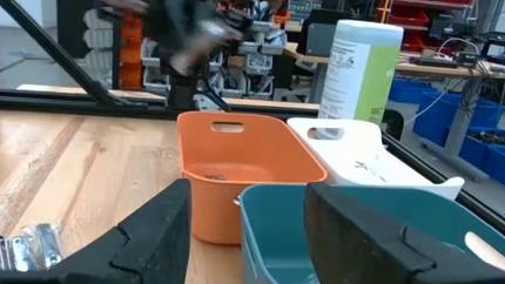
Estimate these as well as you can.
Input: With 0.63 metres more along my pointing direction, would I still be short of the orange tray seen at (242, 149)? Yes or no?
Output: no
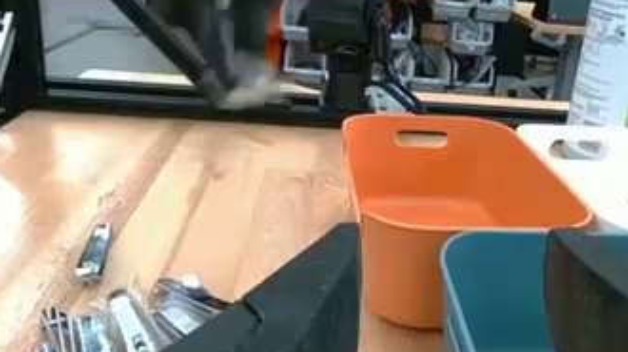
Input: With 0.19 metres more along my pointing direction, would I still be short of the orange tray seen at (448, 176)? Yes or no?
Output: yes
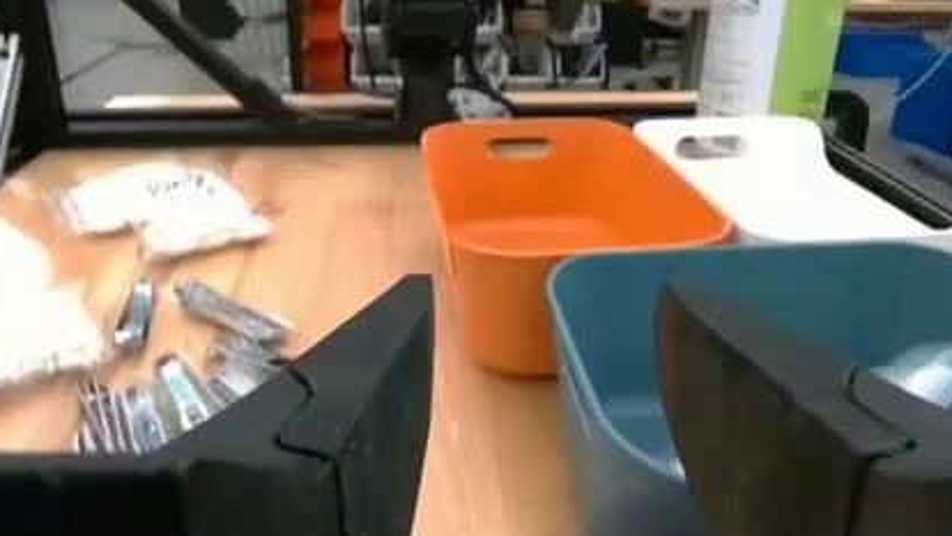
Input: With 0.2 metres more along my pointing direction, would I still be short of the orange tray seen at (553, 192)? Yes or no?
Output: yes
